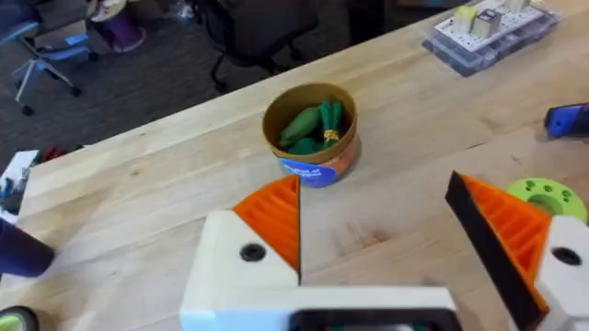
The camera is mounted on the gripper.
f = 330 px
Q1. what depth is the surface at (425,276) at
(in centimeters) Leave out the unit.
A1. 44.7

Q2. distance camera the surface at (76,281)
(in centimeters) Leave out the unit.
A2. 58.9

Q3. Relative to the camera, is the surface at (471,106) nearer than the surface at (455,244)? (yes/no)
A3. no

Q4. How far is it from the surface at (98,192) over to the surface at (425,276)? (in centimeters) Leave out the unit.
A4. 60.8

